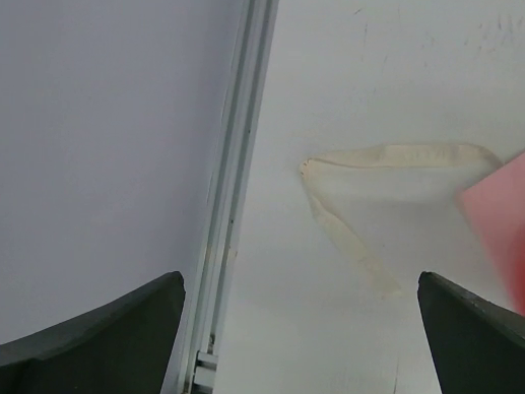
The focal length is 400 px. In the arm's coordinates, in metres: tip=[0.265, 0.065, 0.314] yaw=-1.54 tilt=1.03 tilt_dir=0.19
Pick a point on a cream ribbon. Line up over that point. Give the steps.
Cream ribbon: pixel (395, 155)
Where the gripper would land: (373, 281)
Gap right in the picture ≈ 0.027 m
Gap up in the picture ≈ 0.139 m
Picture right, in the arm's axes = (cos(yaw), sin(yaw)) = (cos(-1.54), sin(-1.54)) = (0.031, -1.000)
Picture up, in the arm's axes = (-sin(yaw), cos(yaw)) = (1.000, 0.031)
Move = gap right · picture right + gap up · picture up = 0.027 · (0.031, -1.000) + 0.139 · (1.000, 0.031) = (0.140, -0.023) m
New position = tip + move = (0.265, 0.065) + (0.140, -0.023) = (0.405, 0.042) m
Length of the move = √(0.140² + (-0.023)²) = 0.142 m
Lined up before moving (within 0.02 m)? 0.142 ≥ 0.02, so no
